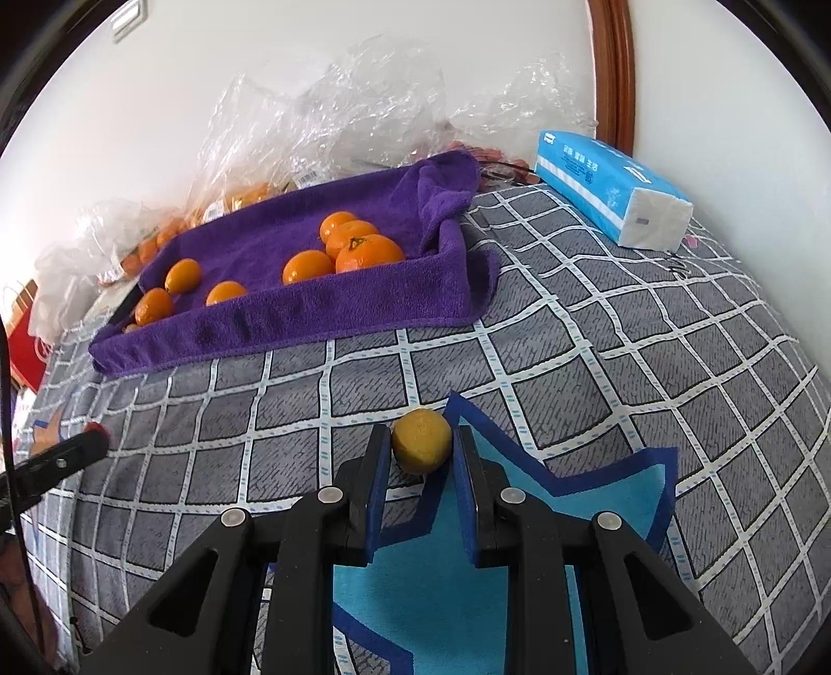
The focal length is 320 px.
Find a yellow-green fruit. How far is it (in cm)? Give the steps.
Location: (422, 436)
Endpoints: (421, 408), (421, 474)
Span in pixels = 474 - 408 = 66 px
Actual span ≈ 2.5 cm
Distance = focal length × actual span / span in pixels = 320 × 2.5 / 66 = 12.1 cm
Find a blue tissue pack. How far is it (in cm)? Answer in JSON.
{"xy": [639, 209], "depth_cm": 17.7}
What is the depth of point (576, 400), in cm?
12.5
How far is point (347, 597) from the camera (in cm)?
8.4
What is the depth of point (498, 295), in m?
0.181
